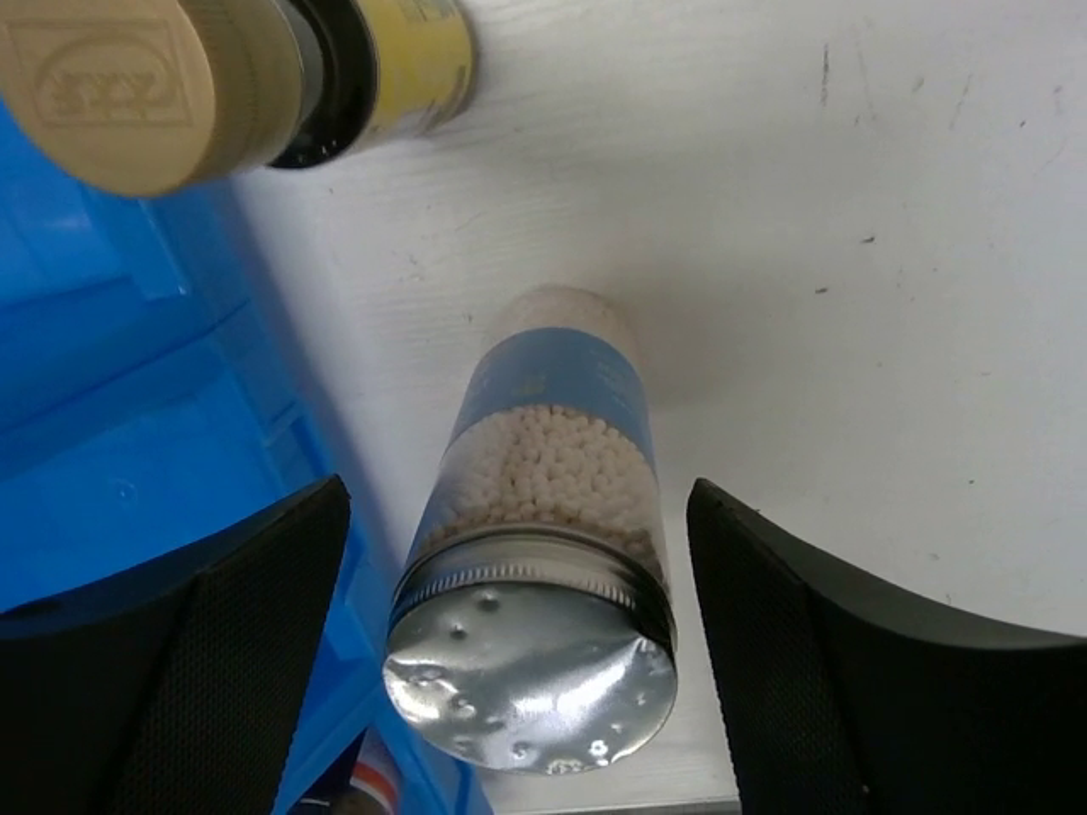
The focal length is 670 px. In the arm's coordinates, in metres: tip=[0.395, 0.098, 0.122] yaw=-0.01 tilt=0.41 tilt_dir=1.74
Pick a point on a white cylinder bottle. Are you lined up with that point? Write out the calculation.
White cylinder bottle: pixel (552, 510)
Going straight down, the gripper lands at: (515, 491)
Gap right in the picture ~ 0.010 m
Gap up in the picture ~ 0.011 m, ignoring height (the point only appears below the landing spot because of the viewpoint)
Picture right, in the arm's axes = (cos(yaw), sin(yaw)) = (cos(-0.01), sin(-0.01)) = (1.000, -0.010)
Picture up, in the arm's axes = (-sin(yaw), cos(yaw)) = (0.010, 1.000)
Move = gap right * picture right + gap up * picture up = 0.010 * (1.000, -0.010) + 0.011 * (0.010, 1.000) = (0.010, 0.011) m
Goal = tip + move = (0.395, 0.098) + (0.010, 0.011) = (0.405, 0.109) m
Distance to move = sqrt(0.010**2 + 0.011**2) = 0.015 m
Lined up (within 0.02 m)? 0.015 < 0.02, so yes
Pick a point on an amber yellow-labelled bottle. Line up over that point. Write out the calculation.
Amber yellow-labelled bottle: pixel (238, 77)
Going straight down, the gripper lands at: (515, 491)
Gap right in the picture ~ -0.030 m
Gap up in the picture ~ 0.084 m
Picture right, in the arm's axes = (cos(yaw), sin(yaw)) = (cos(-0.01), sin(-0.01)) = (1.000, -0.010)
Picture up, in the arm's axes = (-sin(yaw), cos(yaw)) = (0.010, 1.000)
Move = gap right * picture right + gap up * picture up = -0.030 * (1.000, -0.010) + 0.084 * (0.010, 1.000) = (-0.029, 0.084) m
Goal = tip + move = (0.395, 0.098) + (-0.029, 0.084) = (0.366, 0.182) m
Distance to move = sqrt((-0.029)**2 + 0.084**2) = 0.089 m
Lined up before the move (within 0.02 m)? 0.089 >= 0.02, so no
